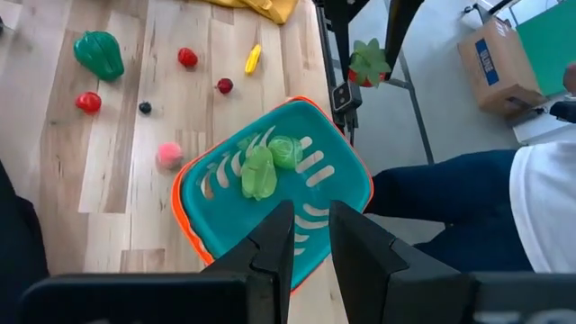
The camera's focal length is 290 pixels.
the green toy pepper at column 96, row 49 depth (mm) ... 330
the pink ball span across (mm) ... 29
